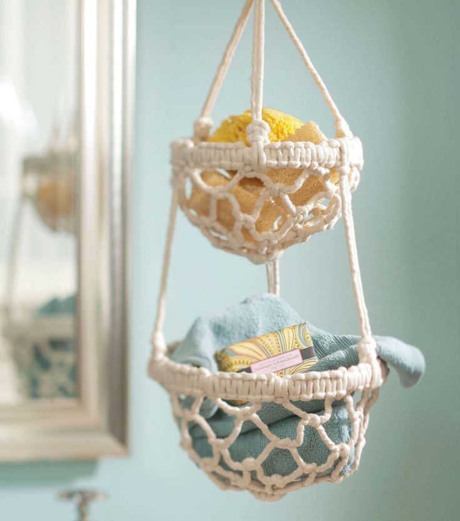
Input: How far back from the lens is the soap bar package, in m?
Output: 1.23 meters
Input: Depth estimate for the pink label strip, please. (in m)
Output: 1.22 meters
Input: Along the viewing direction, how far away is the folded teal towel at pixel (x=274, y=413), in m?
Output: 1.21 meters
Input: Range to the lower macrame basket at pixel (x=288, y=396), in m?
Output: 1.15 meters
Input: Not the pixel distance, the real one: how far is the lower macrame basket at pixel (x=288, y=396) from the soap bar package at pixel (x=271, y=353), in m?
Output: 0.10 meters
